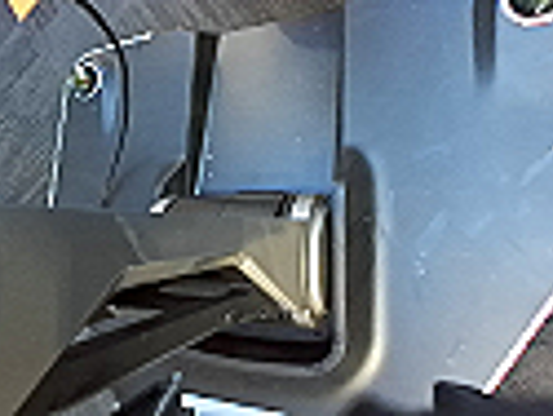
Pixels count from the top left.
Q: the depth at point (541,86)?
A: 36.5 centimeters or so.
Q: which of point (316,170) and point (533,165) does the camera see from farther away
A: I think point (316,170).
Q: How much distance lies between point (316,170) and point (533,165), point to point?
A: I'd say 20.0 centimeters.
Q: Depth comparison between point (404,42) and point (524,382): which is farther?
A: Point (524,382) is more distant.
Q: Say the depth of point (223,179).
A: Point (223,179) sits about 48.2 centimeters away.
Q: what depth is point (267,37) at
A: Around 52.3 centimeters.
